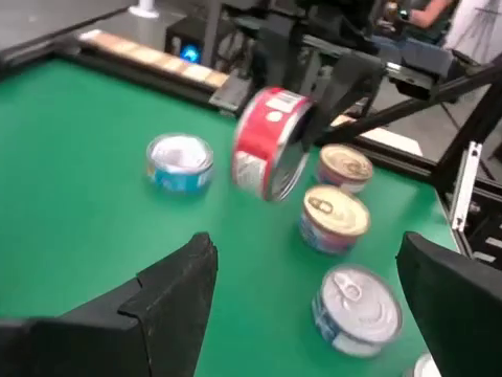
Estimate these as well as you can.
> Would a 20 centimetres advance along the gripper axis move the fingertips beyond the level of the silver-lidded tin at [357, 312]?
yes
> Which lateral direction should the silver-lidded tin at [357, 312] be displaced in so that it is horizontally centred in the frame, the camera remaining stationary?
left
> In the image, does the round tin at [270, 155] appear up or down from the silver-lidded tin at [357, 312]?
up
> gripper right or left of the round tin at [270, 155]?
right
